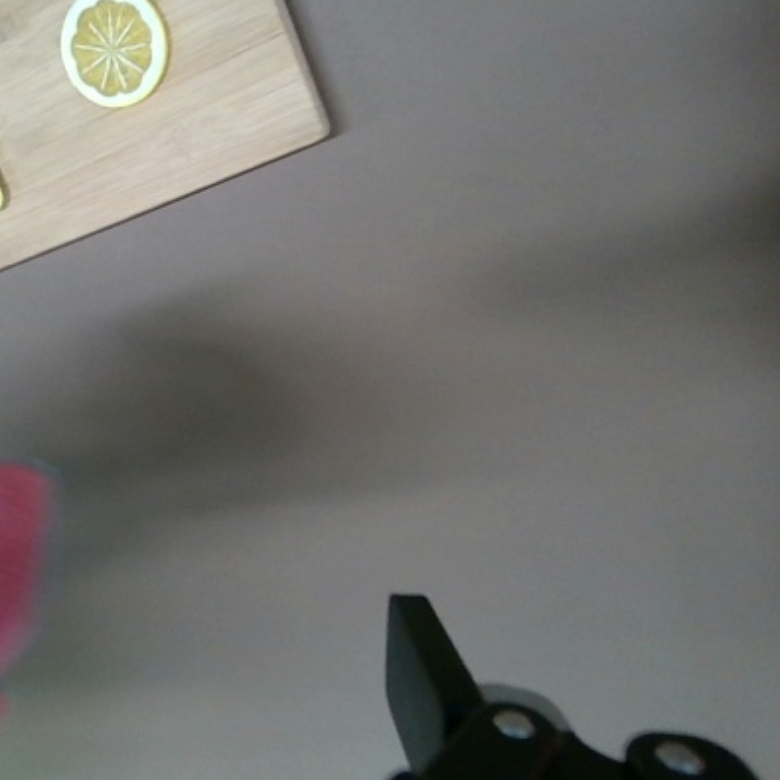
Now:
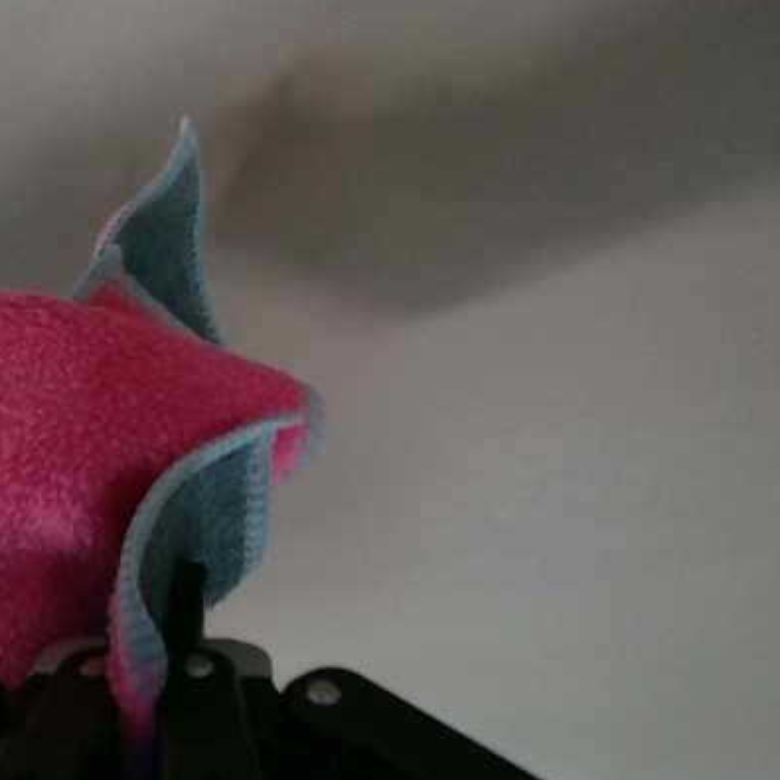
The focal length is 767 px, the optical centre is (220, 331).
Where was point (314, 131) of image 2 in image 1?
[294, 396]
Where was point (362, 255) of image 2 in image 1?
[307, 472]
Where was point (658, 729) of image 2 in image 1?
out of view
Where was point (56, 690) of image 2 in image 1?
on the gripper
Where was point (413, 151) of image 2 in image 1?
[346, 420]
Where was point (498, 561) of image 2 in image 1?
[360, 709]
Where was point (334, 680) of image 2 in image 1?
on the gripper
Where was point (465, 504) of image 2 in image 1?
[343, 657]
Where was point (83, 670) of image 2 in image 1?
on the gripper
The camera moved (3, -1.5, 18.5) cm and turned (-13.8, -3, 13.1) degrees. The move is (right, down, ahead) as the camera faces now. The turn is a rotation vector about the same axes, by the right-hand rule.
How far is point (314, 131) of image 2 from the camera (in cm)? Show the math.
In image 1: (294, 396)
Lens distortion: small
With the camera's turn undone = (294, 396) rotated by (13.8, 3, -13.1) degrees = (327, 188)
Parallax in y = 188 − 131 = 57 px
Pixels from centre = 188 − 331 = -143 px
Depth = (focal length × move down − pixels from centre × move ahead) / parallax = (767 × (-1.5) − (-143) × 18.5) / 57 = (-1150.5 − (-2645.5)) / 57 = 1495 / 57 = 26.2 cm
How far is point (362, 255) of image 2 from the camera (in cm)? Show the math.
In image 1: (307, 472)
Lens distortion: small
With the camera's turn undone = (307, 472) rotated by (13.8, 3, -13.1) degrees = (355, 260)
Parallax in x = 355 − 362 = -7 px, too small to triangulate
Estimated depth ≈ 28.3 cm
